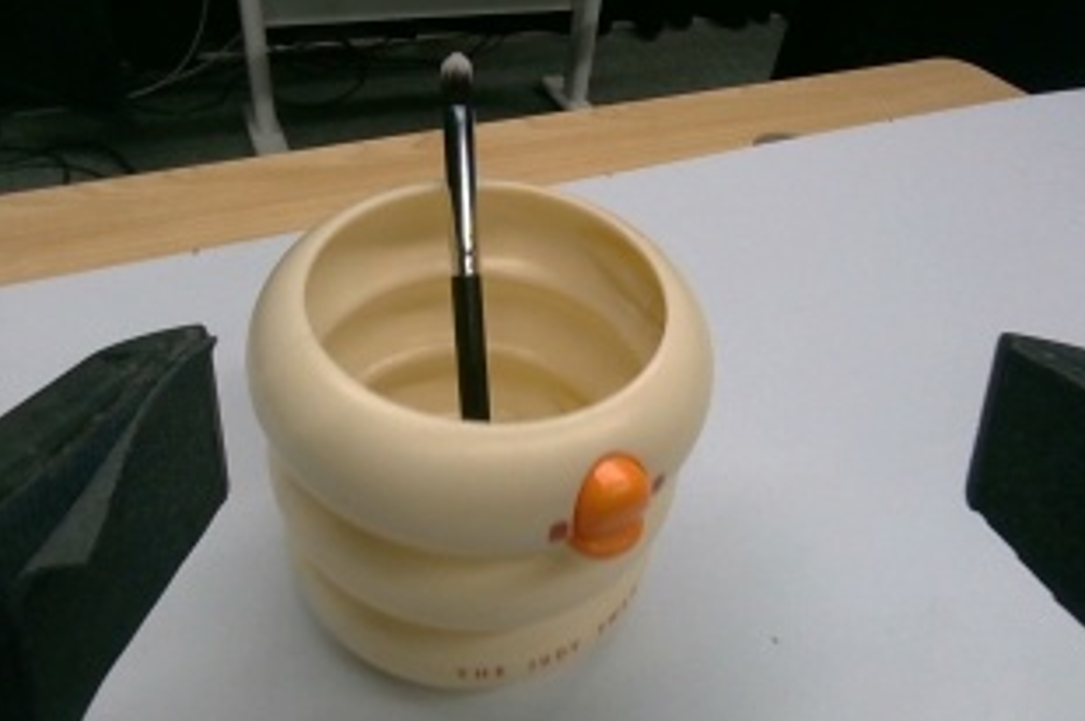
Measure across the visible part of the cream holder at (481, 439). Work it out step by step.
Real size ≈ 12.5 cm
Edge pixels: (362, 659), (548, 194)
Size in pixels = sqrt((548 - 362)^2 + (659 - 194)^2) = 501 px
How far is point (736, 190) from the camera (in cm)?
39.0
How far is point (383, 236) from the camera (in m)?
0.190
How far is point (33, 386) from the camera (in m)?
0.257
